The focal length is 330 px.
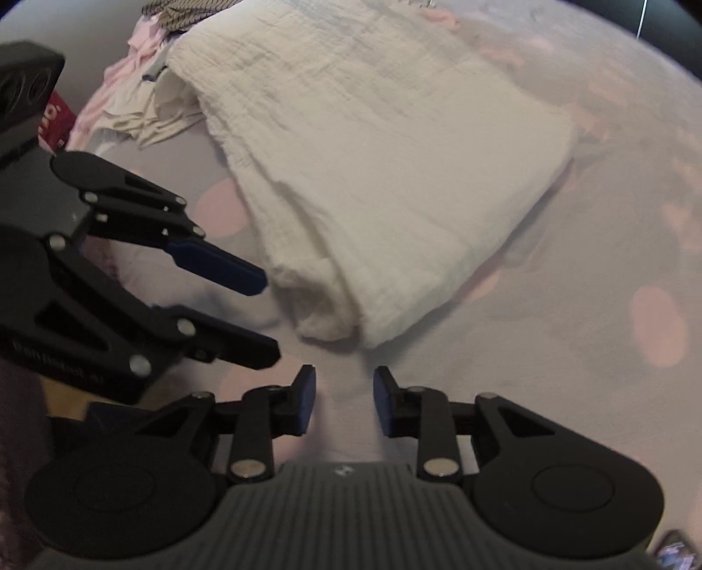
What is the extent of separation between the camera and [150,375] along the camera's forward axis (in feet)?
0.302

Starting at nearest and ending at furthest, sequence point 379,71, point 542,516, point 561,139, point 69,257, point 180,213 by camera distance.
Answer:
point 542,516 → point 69,257 → point 180,213 → point 561,139 → point 379,71

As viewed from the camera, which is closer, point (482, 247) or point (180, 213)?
point (180, 213)

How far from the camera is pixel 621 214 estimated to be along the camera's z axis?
21.6 centimetres

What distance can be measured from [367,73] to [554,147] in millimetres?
192

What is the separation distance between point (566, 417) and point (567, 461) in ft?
0.494

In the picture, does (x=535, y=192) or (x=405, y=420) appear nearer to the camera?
(x=405, y=420)

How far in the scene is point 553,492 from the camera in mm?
42

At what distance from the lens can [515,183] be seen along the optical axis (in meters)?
0.211

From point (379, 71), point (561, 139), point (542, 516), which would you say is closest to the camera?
point (542, 516)

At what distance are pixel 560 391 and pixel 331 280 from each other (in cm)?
15.9

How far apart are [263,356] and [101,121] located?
522mm

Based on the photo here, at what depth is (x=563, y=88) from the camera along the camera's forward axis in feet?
1.022

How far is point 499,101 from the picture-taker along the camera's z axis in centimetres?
25.8

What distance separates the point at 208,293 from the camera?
238mm

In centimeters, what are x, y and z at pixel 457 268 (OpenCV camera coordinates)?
(6.6, -1.6, 18.9)

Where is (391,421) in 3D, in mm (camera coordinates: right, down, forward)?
(14, 38, 94)

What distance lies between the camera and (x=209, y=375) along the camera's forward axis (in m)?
0.209

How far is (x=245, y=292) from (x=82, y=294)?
0.331 ft

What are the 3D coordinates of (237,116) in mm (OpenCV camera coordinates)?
(-103, -169, 265)

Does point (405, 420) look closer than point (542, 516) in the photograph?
No

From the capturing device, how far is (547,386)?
172 mm

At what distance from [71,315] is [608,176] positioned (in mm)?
406
